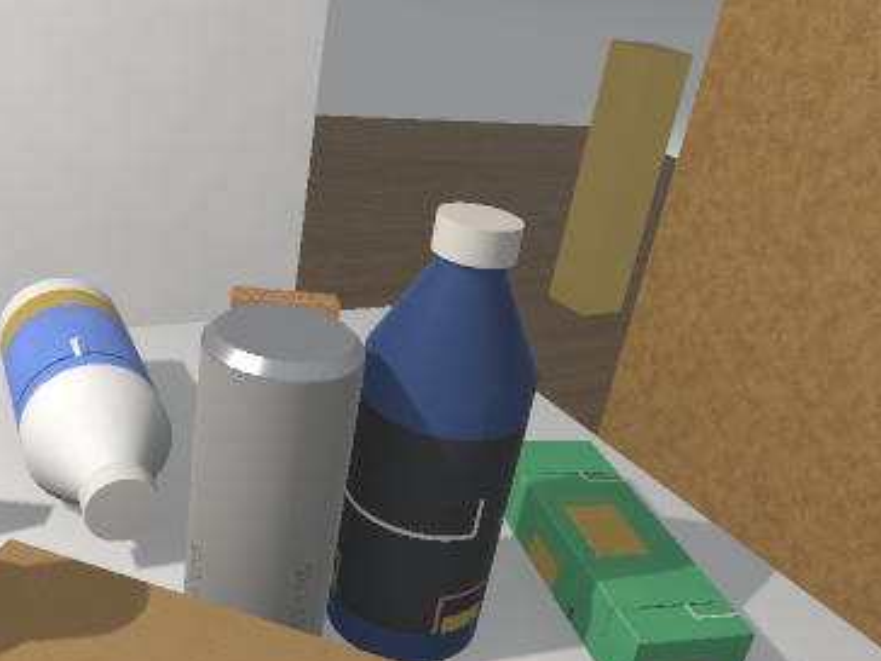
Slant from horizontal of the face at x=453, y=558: 90°
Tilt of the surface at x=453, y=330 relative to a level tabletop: 60°
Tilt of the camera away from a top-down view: 68°
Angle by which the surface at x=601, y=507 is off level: 0°
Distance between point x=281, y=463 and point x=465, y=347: 73 millimetres
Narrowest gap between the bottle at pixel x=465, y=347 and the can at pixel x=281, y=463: 9 millimetres
